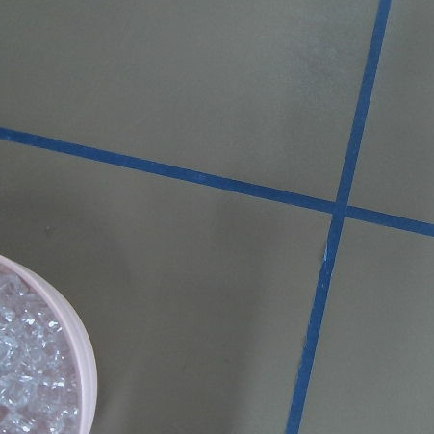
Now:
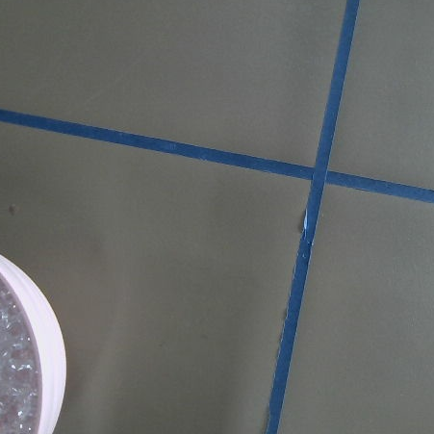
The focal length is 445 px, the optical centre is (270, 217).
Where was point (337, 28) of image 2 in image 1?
[359, 71]
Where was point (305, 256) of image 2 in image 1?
[324, 286]
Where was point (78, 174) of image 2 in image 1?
[111, 200]
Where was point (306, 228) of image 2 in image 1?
[326, 259]
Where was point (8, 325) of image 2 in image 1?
[44, 344]
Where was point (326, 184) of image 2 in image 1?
[346, 218]
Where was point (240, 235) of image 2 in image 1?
[262, 263]
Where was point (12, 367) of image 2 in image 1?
[45, 384]
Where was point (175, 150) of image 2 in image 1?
[204, 181]
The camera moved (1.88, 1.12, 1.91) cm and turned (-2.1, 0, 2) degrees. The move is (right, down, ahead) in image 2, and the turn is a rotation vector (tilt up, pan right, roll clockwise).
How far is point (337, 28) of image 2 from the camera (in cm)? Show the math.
In image 1: (359, 71)
Lens distortion: small
Corrected for the turn = (359, 71) rotated by (2.1, 0, -2) degrees = (355, 50)
Shift in y = 50 - 28 = 22 px
Pixels from centre = 50 - 217 = -167 px
Depth = (focal length × move down - pixels from centre × move ahead) / shift = (445 × 1.12 - (-167) × 1.91) / 22 = (498.4 - (-318.97)) / 22 = 817.37 / 22 = 37.2 cm
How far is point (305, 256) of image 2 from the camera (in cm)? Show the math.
In image 1: (324, 286)
Lens distortion: small
Corrected for the turn = (324, 286) rotated by (2.1, 0, -2) degrees = (326, 267)
Shift in x = 326 - 305 = 21 px
Pixels from centre = 326 - 270 = 56 px
Depth = (focal length × move right - pixels from centre × move ahead) / shift = (445 × 1.88 - 56 × 1.91) / 21 = (836.6 - 106.96) / 21 = 729.64 / 21 = 34.7 cm
